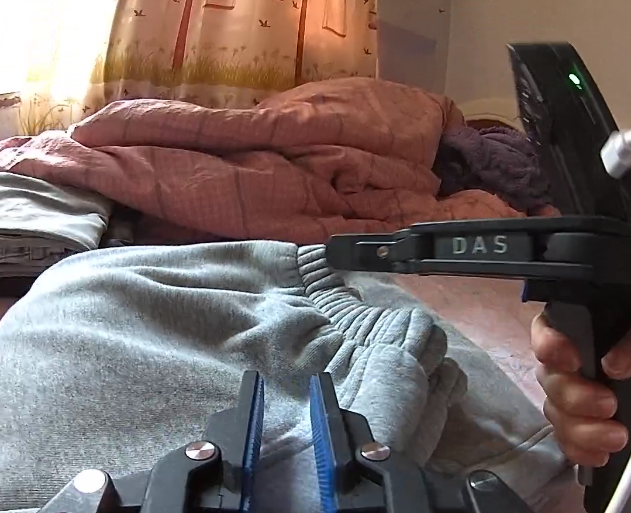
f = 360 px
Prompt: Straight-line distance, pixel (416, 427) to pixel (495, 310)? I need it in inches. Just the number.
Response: 14.3

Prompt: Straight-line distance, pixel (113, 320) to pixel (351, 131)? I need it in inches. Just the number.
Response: 21.3

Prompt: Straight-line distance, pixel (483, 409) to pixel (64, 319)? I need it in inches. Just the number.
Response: 8.6

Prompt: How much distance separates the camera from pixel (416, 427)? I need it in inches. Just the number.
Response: 4.8

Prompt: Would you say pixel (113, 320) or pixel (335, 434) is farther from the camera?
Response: pixel (113, 320)

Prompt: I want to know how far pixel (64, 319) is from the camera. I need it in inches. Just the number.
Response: 5.1

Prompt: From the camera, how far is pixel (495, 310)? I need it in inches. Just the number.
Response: 16.9

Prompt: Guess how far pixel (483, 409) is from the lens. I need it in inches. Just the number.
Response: 6.7

